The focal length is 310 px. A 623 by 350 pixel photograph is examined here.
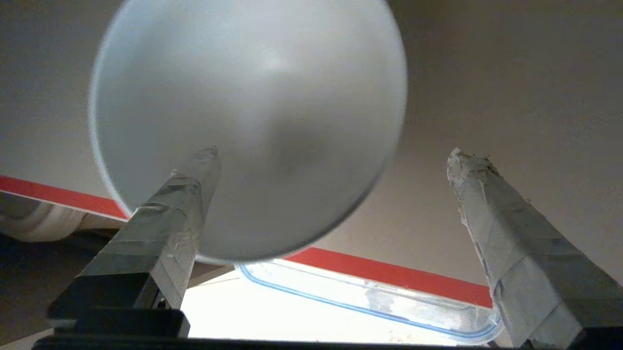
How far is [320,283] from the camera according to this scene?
35.7 cm

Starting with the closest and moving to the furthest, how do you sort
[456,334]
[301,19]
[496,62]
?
1. [301,19]
2. [496,62]
3. [456,334]

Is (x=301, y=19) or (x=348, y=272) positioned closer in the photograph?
(x=301, y=19)

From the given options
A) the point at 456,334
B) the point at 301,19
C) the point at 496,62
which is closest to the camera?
the point at 301,19

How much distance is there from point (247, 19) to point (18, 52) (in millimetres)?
195

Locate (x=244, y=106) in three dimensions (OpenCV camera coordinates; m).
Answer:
(-0.036, -0.037, 0.165)

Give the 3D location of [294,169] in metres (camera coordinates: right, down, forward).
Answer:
(-0.009, -0.003, 0.161)

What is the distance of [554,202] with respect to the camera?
152 millimetres

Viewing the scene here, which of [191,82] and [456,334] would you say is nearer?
[191,82]

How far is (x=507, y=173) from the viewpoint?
0.518 feet

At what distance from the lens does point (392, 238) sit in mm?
164

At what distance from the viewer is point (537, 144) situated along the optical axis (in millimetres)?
157

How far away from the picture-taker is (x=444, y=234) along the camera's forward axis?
16.0 cm

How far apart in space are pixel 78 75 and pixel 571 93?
29.6cm

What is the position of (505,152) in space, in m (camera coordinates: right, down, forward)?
(0.099, -0.012, 0.159)

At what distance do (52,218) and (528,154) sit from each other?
408 mm

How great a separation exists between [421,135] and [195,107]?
118 millimetres

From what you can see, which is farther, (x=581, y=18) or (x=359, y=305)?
(x=359, y=305)

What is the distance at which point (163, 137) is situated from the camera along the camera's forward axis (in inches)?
5.80

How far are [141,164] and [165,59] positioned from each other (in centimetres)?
4.9

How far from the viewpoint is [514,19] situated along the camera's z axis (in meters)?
0.167

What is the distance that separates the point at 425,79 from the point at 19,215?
0.383 m

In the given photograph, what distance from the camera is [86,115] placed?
20.4cm
